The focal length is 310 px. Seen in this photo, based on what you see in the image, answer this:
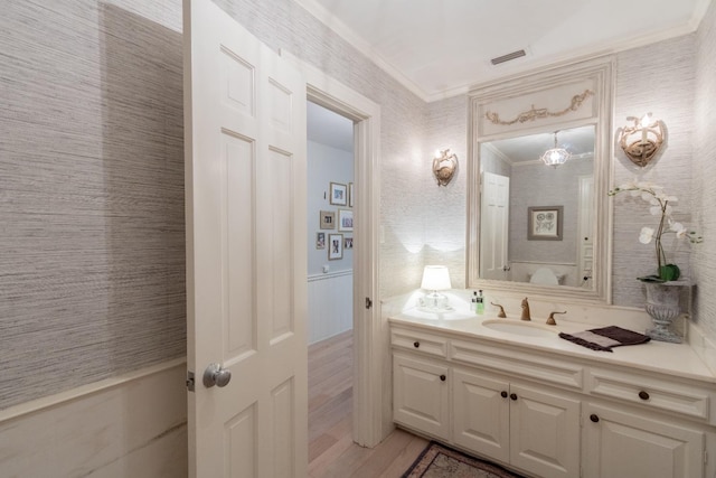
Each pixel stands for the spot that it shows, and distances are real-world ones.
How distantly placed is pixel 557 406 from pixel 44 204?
2278 mm

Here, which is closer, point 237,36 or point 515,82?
point 237,36

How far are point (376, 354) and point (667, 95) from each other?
7.61 feet

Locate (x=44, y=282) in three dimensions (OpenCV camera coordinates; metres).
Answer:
(-0.84, 0.12, 0.84)

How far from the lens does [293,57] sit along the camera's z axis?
1528 mm

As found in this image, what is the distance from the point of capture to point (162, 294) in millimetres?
1082

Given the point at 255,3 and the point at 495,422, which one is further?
the point at 495,422

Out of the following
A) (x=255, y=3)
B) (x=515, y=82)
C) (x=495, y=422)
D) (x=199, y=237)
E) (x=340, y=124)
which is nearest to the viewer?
(x=199, y=237)

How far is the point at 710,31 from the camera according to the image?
1.50m

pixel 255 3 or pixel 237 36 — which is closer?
pixel 237 36

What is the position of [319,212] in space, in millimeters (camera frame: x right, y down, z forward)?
(-511, -355, 4160)

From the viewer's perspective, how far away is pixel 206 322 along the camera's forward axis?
966 millimetres

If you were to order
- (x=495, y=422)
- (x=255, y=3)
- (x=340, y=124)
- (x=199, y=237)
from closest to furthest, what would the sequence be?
(x=199, y=237)
(x=255, y=3)
(x=495, y=422)
(x=340, y=124)

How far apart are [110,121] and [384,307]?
1775 mm

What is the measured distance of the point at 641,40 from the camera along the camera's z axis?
186 centimetres

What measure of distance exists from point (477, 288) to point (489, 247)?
327 mm

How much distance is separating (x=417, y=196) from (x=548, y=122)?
1029 mm

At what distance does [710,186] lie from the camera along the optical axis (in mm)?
1464

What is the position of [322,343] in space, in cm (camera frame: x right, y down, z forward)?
(-45, 134, 405)

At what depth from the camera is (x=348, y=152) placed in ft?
15.2

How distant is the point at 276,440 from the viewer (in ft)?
4.12

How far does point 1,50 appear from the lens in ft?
2.52

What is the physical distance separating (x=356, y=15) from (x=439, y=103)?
45.1 inches
